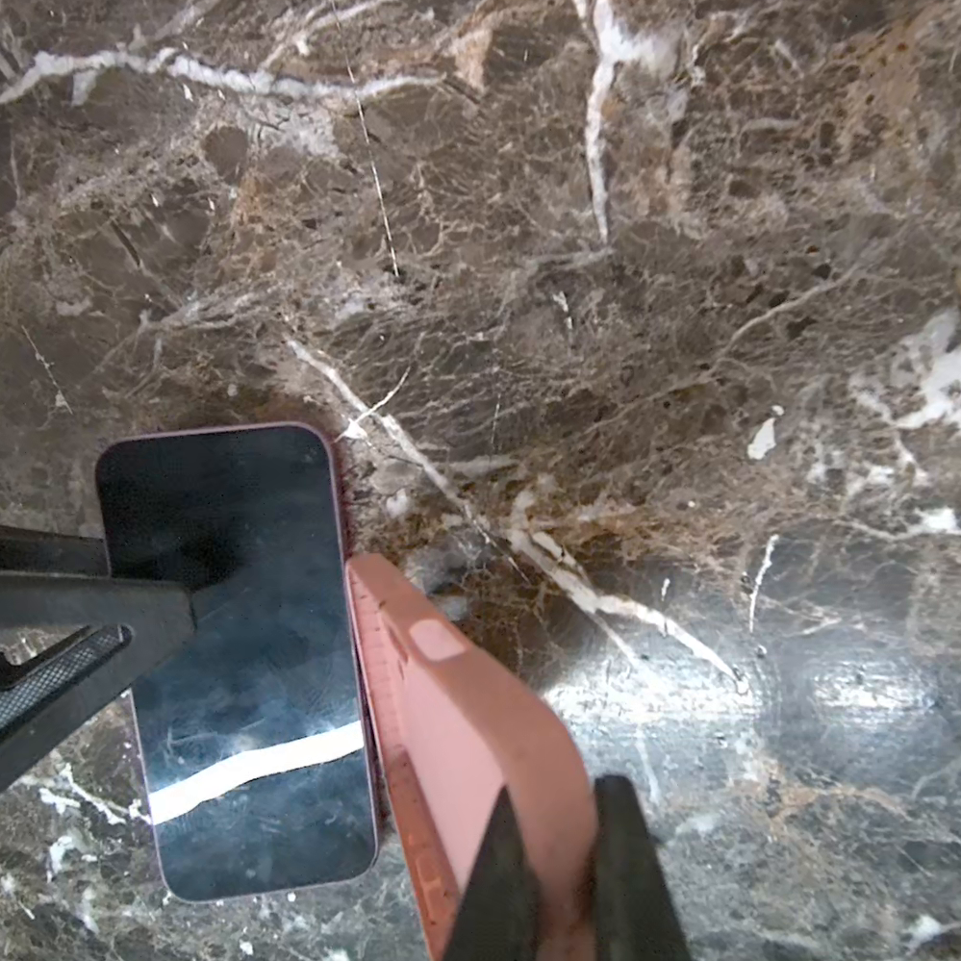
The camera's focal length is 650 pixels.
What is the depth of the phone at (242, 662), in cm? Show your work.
Actual size ≈ 15.3 cm
Opposite edges: (208, 430), (276, 890)
Size in the image = √((276 − 208)² + (890 − 430)²) = 465 px
Depth = focal length × actual size ÷ size in the image = 650 × 15.3 ÷ 465 = 21.4 cm
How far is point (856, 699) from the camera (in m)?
0.180
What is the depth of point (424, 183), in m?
0.190
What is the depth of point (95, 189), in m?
0.217
